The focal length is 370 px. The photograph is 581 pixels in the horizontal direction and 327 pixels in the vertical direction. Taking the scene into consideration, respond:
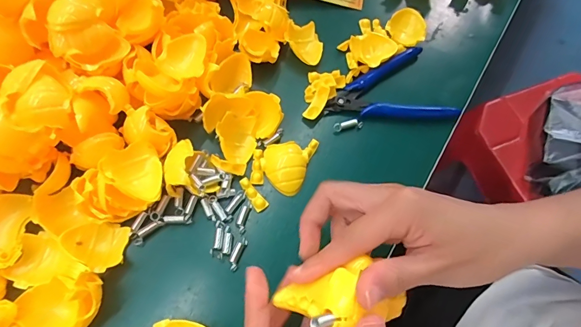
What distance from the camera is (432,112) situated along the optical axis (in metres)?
0.338

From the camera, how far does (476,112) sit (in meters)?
0.673

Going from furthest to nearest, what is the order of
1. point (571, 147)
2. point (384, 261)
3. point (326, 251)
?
1. point (571, 147)
2. point (326, 251)
3. point (384, 261)

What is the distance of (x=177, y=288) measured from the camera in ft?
0.906

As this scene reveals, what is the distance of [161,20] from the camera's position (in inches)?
12.49

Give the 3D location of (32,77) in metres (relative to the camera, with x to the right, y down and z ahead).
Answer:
(-0.177, -0.059, 0.254)

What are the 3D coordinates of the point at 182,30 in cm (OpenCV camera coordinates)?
(-10.0, -12.3, 34.1)

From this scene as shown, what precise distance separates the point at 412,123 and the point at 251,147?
0.495 feet

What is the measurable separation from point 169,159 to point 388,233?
172mm

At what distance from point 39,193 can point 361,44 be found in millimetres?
303

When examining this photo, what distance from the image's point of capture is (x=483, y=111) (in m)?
0.667

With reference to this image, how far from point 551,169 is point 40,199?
64.1 centimetres

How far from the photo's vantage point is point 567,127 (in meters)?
0.569

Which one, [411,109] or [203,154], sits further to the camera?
[411,109]

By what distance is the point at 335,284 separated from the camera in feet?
0.667

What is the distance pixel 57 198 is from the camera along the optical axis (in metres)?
0.281

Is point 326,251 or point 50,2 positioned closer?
point 326,251

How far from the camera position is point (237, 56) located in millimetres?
339

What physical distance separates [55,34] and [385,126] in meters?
0.275

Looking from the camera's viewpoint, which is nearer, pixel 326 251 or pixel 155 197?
pixel 326 251

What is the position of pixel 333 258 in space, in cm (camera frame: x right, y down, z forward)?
(2.5, 5.5, 21.6)

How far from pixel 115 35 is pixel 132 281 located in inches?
7.69

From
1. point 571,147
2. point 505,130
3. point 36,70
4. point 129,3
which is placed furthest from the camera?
point 505,130
